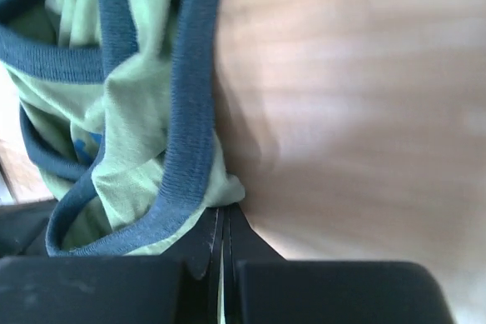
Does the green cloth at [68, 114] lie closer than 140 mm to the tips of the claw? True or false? True
